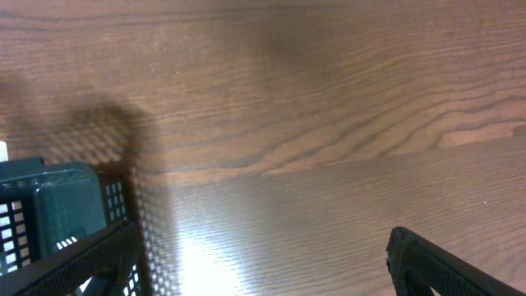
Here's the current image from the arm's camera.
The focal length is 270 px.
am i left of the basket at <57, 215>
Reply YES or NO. NO
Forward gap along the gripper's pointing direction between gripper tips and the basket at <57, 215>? 16.3 cm
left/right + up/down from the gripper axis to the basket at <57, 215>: 22.8 cm to the left, then 12.1 cm down
